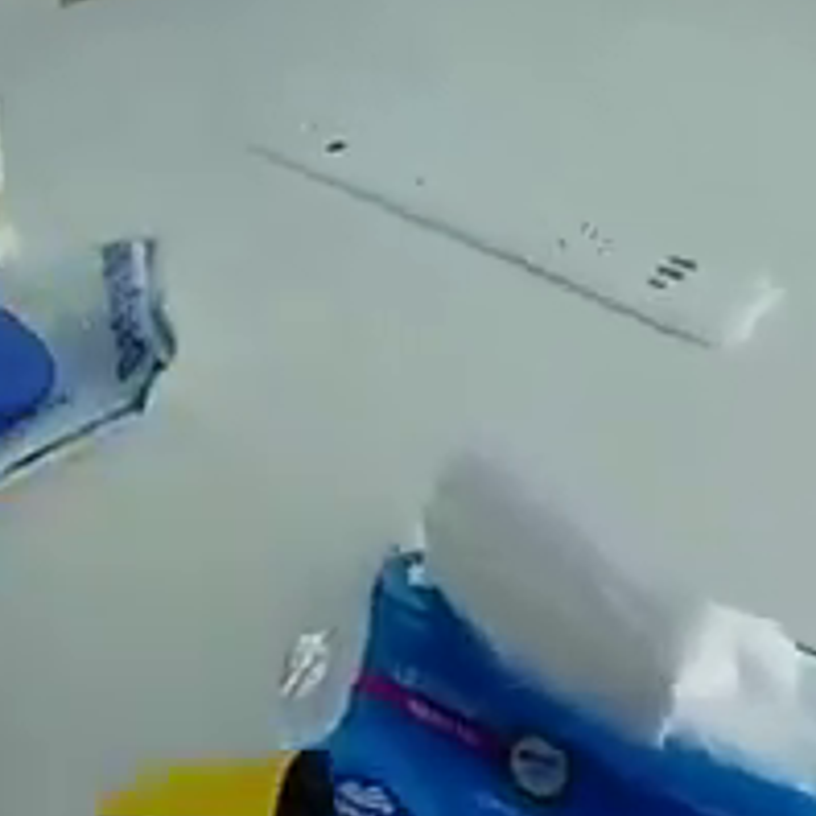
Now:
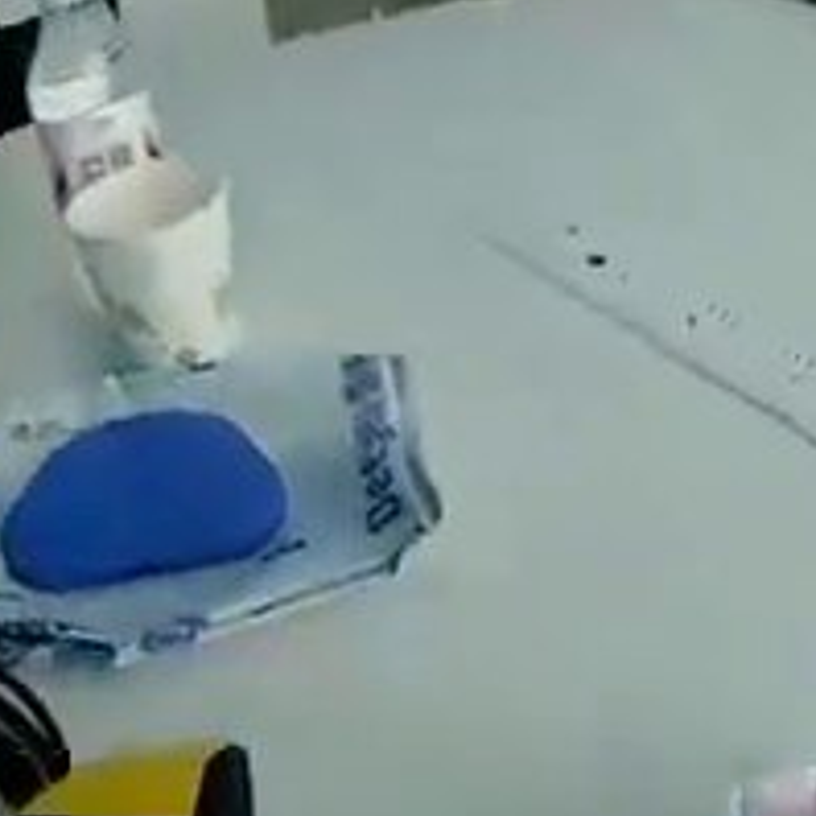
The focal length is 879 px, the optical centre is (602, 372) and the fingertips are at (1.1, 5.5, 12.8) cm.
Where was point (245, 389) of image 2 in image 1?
[19, 285]
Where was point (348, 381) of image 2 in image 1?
[106, 263]
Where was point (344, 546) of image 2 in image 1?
[98, 394]
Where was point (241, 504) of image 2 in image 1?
[16, 379]
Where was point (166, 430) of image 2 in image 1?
out of view
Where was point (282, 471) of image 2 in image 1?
[50, 346]
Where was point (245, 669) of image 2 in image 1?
[16, 513]
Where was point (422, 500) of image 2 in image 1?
[161, 341]
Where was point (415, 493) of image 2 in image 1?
[155, 336]
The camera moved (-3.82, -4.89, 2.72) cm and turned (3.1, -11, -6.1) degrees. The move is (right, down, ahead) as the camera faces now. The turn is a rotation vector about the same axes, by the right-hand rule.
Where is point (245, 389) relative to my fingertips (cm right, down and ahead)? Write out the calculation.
In image 1: (19, 285)
Lens distortion: too large to triangulate
Depth by eye: about 32.5 cm
Right of the camera: about -14.1 cm
Down from the camera: about 0.7 cm
From the fingertips = (right, down, depth) - fingertips = (-14.1, 0.7, 32.5) - (1.1, 5.5, 12.8) = (-15.2, -4.8, 19.7) cm
Between the fingers? no
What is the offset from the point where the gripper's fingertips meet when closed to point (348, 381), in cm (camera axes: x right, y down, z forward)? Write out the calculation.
In image 1: (106, 263)
Lens distortion: too large to triangulate
Depth by eye: about 32.8 cm
Right of the camera: about -9.8 cm
Down from the camera: about 0.3 cm
From the fingertips = (right, down, depth) - fingertips = (-9.8, 0.3, 32.8) - (1.1, 5.5, 12.8) = (-10.9, -5.2, 20.0) cm
Between the fingers? no
